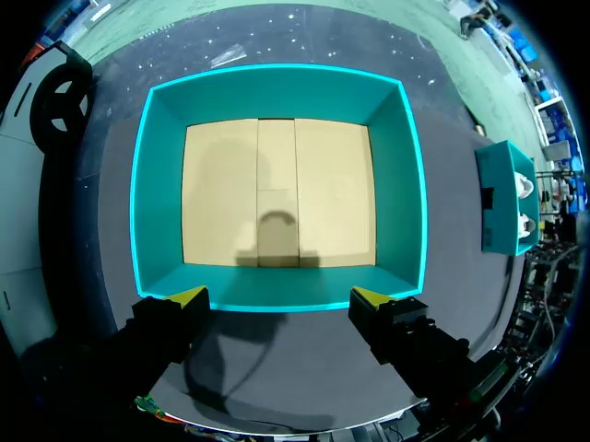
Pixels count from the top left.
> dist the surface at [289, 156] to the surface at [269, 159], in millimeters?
35 mm
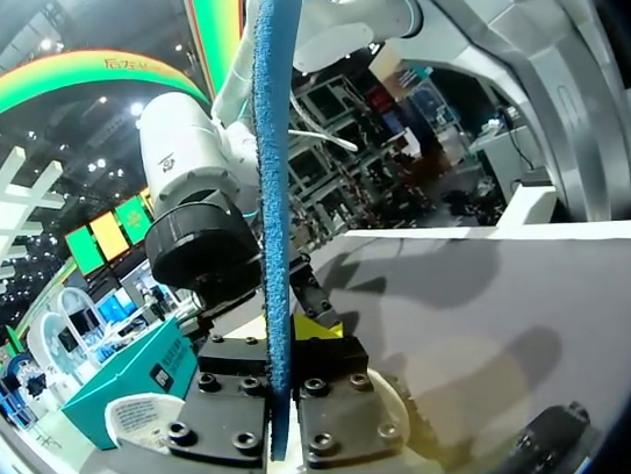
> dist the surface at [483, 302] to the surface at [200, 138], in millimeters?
357 mm
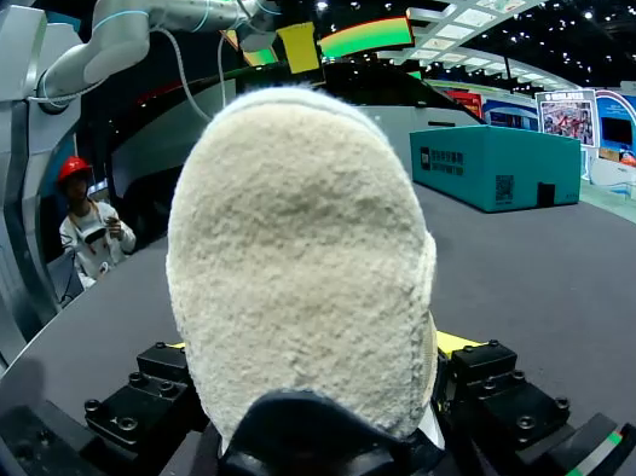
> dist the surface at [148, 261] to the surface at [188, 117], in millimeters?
2613 mm
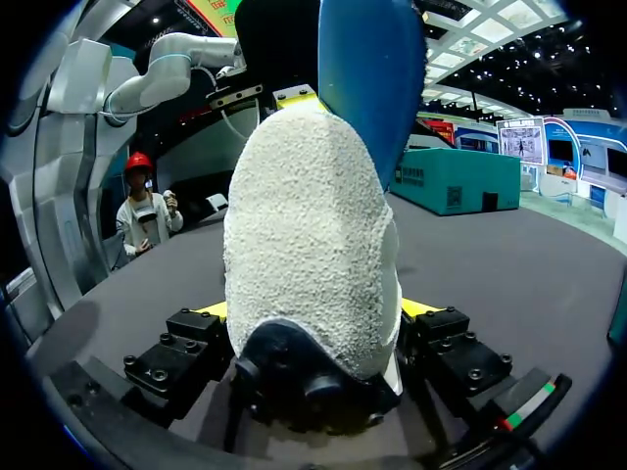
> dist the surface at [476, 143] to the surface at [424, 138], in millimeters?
4930 mm
